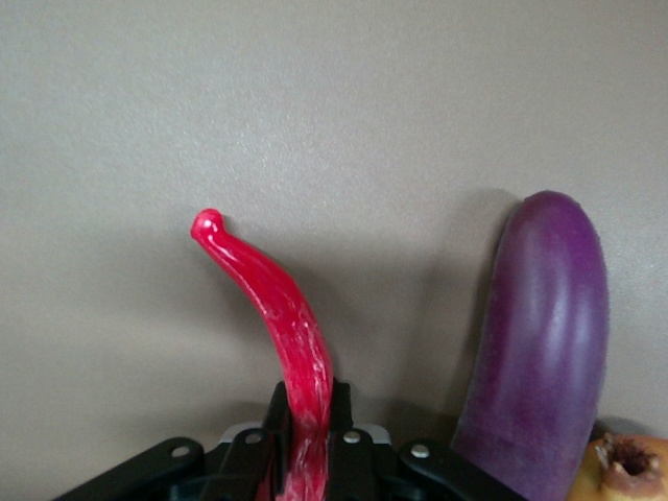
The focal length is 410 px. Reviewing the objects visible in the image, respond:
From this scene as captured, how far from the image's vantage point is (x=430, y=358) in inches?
6.36

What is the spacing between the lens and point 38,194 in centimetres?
14.2

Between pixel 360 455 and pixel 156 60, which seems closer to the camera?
pixel 360 455

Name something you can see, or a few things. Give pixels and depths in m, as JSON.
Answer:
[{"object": "red chili pepper", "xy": [281, 314], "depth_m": 0.143}]

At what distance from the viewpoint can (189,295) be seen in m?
0.150

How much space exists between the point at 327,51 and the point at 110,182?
9.2 cm

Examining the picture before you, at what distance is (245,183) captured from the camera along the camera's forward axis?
14.9cm

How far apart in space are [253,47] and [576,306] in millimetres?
142

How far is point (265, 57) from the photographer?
14.5cm

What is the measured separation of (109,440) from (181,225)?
3.40 inches

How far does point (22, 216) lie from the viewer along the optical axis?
0.465ft

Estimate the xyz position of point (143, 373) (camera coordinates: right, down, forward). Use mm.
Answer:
(-73, 44, 151)

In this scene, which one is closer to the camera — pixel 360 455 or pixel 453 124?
pixel 360 455

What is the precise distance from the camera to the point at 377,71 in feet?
0.491

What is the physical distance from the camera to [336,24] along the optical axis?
147mm

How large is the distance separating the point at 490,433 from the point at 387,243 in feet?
0.250

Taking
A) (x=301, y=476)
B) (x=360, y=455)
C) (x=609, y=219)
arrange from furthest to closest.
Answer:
(x=609, y=219), (x=301, y=476), (x=360, y=455)

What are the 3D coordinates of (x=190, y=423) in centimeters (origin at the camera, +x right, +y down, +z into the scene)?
(-5.6, 6.5, 15.5)
